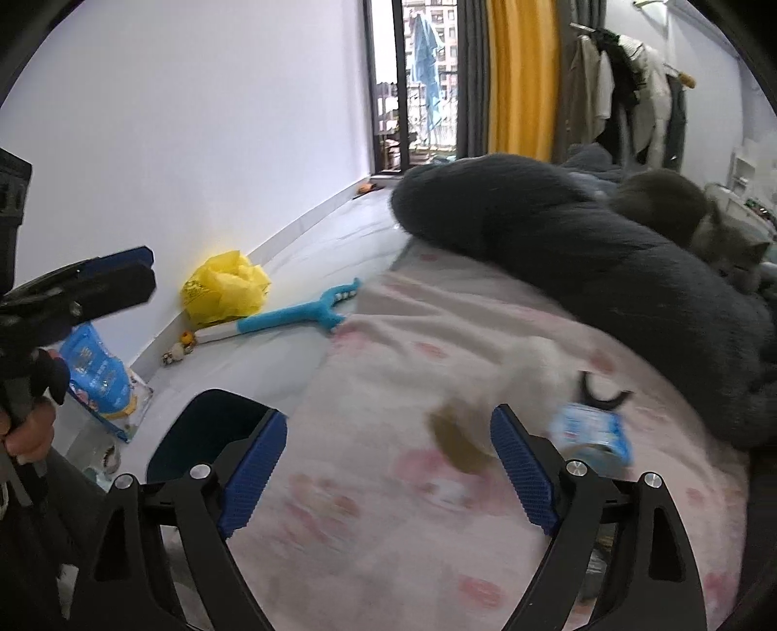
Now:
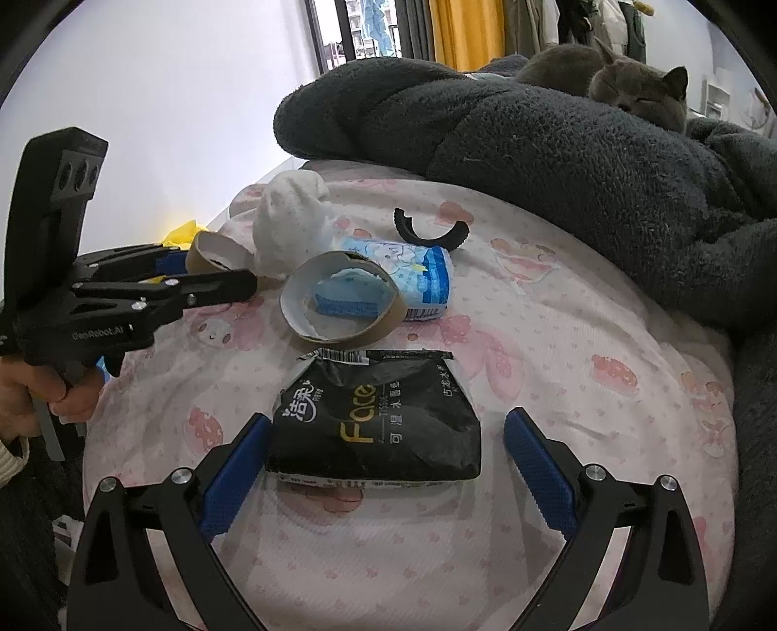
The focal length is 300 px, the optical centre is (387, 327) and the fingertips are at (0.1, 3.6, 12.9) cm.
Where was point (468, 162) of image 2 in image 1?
[614, 312]
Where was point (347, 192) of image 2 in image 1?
[517, 324]
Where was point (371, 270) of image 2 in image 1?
[596, 448]
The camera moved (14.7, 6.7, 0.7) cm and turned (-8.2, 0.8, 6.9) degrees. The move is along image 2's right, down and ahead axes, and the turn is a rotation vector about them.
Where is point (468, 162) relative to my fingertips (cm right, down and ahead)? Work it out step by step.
Same point in image 1: (614, 312)
Lens distortion: too large to triangulate
Depth by eye ≈ 22.4 cm
Right of the camera ≈ 7.0 cm
Down from the camera ≈ -14.3 cm
From the fingertips = (right, down, depth) − fingertips = (7.0, -14.3, 22.4) − (0.1, 3.6, 12.9) = (6.9, -17.9, 9.5) cm
Between the fingers? no
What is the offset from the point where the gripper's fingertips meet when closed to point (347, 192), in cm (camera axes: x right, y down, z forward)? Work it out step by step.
Same point in image 1: (517, 324)
Lens distortion: too large to triangulate
Depth by eye ≈ 25.0 cm
Right of the camera ≈ -3.6 cm
Down from the camera ≈ -12.2 cm
From the fingertips = (right, down, depth) − fingertips = (-3.6, -12.2, 25.0) − (0.1, 3.6, 12.9) = (-3.7, -15.8, 12.1) cm
Between the fingers? no
